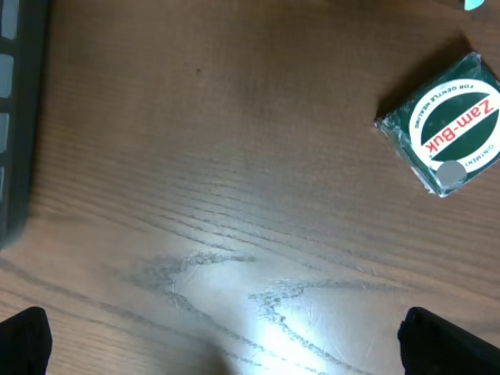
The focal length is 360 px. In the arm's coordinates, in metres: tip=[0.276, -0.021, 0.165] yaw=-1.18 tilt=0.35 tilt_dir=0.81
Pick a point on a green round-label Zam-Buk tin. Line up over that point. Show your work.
Green round-label Zam-Buk tin: at (460, 124)
Going straight down, the gripper lands at: (255, 214)
Offset right in the picture ≈ 0.124 m
Offset up in the picture ≈ 0.064 m
Picture right, in the arm's axes = (cos(yaw), sin(yaw)) = (cos(-1.18), sin(-1.18)) = (0.381, -0.925)
Picture up, in the arm's axes = (-sin(yaw), cos(yaw)) = (0.925, 0.381)
Move = offset right × picture right + offset up × picture up = 0.124 × (0.381, -0.925) + 0.064 × (0.925, 0.381) = (0.106, -0.090) m
New position = tip + move = (0.276, -0.021) + (0.106, -0.090) = (0.382, -0.111) m
Distance to move = √(0.106² + (-0.090)²) = 0.139 m
Lined up already (within 0.02 m)? 0.139 ≥ 0.02, so no
